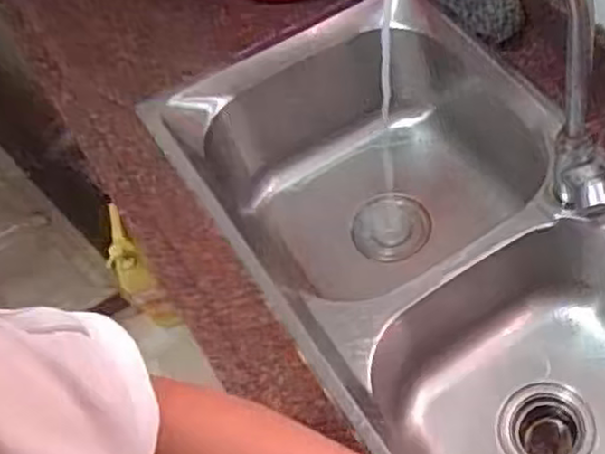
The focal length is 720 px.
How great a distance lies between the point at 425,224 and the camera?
3.270ft

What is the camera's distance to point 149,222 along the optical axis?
85.0 centimetres

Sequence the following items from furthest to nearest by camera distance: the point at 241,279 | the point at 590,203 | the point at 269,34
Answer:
the point at 269,34, the point at 241,279, the point at 590,203

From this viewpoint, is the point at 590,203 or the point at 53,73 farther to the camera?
the point at 53,73

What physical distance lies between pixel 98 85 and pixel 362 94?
34.3 cm

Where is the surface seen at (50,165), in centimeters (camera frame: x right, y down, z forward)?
(-42.3, -9.9, 142.5)

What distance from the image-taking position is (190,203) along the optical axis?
0.846 metres

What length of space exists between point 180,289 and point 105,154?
22.4 cm

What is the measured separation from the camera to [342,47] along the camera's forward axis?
1034 millimetres

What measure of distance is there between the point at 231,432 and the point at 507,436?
491 millimetres

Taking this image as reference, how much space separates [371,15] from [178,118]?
0.282 metres

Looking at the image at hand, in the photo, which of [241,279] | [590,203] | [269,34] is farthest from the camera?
[269,34]

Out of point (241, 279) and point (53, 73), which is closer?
point (241, 279)

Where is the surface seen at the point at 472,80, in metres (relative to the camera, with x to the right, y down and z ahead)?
(0.238, -0.205, 1.009)

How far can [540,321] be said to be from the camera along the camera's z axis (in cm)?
80.9

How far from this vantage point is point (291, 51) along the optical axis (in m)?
0.960

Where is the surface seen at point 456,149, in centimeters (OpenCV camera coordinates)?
(22.4, -11.3, 104.5)

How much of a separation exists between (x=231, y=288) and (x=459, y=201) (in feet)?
1.241

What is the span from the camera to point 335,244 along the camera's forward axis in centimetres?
101.2

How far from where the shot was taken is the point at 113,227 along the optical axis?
1.514m

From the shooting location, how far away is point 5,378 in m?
0.328

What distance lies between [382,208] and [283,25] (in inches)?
10.41
